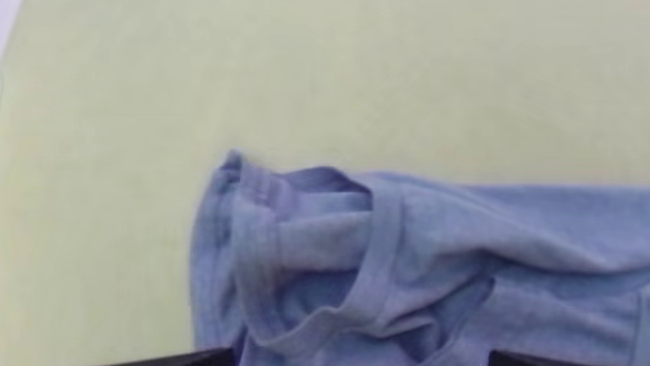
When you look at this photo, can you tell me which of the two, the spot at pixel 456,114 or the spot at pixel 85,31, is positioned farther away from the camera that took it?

spot at pixel 85,31

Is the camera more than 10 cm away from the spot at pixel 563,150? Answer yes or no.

Yes.

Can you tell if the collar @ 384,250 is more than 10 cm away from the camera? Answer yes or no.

Yes.

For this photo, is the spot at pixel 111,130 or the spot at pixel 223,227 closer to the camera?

spot at pixel 223,227

